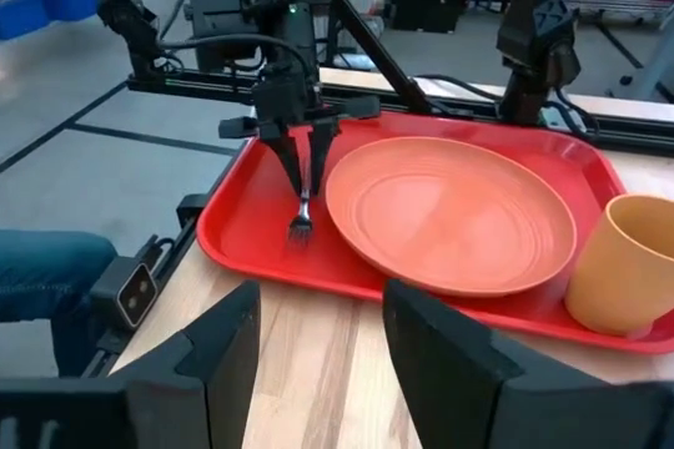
[request] In the camera view, which side of the cup, right or left, faces toward the gripper? Format: JSON
[reply] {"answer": "left"}
[request] If this photo were rotated 360 degrees, which side would the cup be on, left or right? Format: JSON
[reply] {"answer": "right"}
